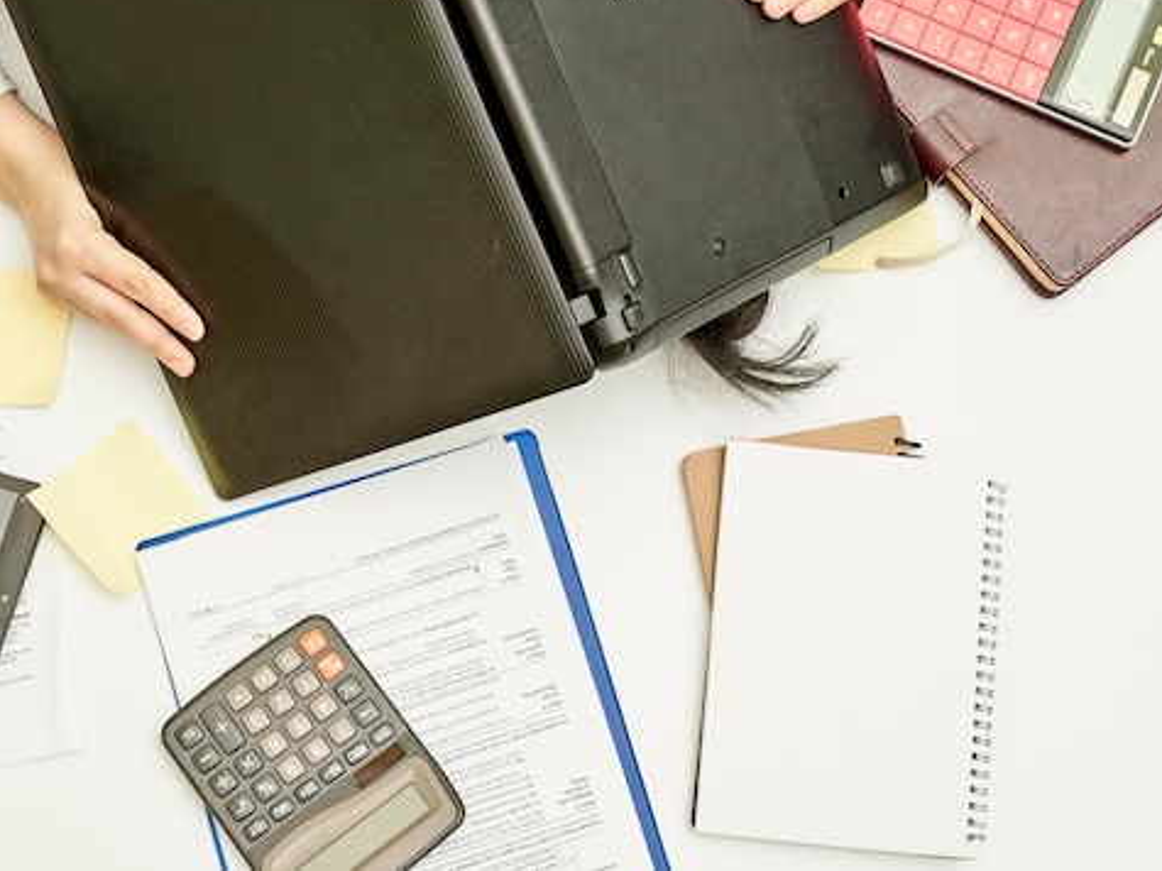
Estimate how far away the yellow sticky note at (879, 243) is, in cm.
81.1
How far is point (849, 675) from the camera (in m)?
0.779
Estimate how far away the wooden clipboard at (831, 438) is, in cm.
79.7
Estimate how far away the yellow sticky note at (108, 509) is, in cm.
79.5
